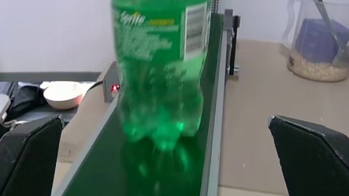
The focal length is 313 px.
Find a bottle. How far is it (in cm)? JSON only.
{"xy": [161, 47], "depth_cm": 18.8}
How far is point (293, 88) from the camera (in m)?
0.46
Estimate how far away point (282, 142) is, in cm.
9.7
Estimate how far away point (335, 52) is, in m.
0.43
